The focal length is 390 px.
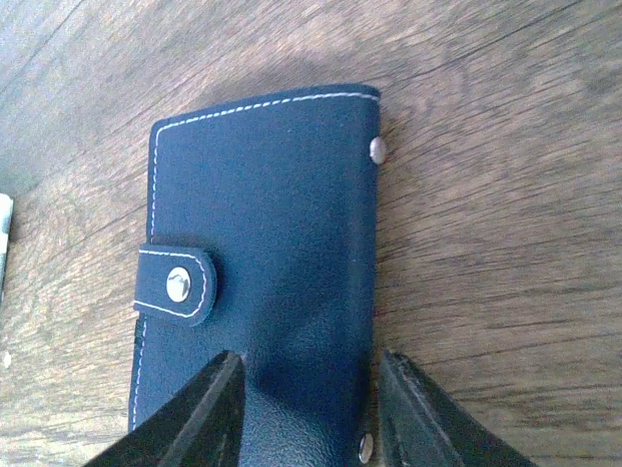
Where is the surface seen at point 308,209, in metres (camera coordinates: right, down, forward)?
(-0.001, -0.006, 0.097)

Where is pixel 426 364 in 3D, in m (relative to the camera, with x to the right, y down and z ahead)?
(0.029, 0.033, 0.099)

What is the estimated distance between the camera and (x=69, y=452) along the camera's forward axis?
0.177 meters

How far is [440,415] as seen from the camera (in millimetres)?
64

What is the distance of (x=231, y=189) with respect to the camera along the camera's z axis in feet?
0.356

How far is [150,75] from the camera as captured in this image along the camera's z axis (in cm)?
16.4

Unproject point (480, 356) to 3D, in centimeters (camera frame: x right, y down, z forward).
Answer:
(4.0, 2.9, 9.3)

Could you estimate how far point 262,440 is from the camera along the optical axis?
3.77 inches

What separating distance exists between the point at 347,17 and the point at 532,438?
0.121 meters

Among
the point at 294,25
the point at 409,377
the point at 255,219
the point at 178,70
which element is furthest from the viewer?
the point at 178,70

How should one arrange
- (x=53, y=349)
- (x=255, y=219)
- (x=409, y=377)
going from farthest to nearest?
(x=53, y=349) > (x=255, y=219) > (x=409, y=377)

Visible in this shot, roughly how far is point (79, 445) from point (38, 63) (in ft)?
0.661

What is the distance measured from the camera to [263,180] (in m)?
0.104

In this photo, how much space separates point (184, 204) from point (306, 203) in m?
0.042

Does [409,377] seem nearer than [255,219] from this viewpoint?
Yes

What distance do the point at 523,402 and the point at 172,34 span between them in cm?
17.3

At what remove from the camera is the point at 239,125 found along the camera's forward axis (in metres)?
0.110

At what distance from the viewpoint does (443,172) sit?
100 millimetres

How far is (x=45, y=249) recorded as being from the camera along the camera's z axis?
19.9 centimetres

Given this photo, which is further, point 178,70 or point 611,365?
point 178,70

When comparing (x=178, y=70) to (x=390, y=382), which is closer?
(x=390, y=382)

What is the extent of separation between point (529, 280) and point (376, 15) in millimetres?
83
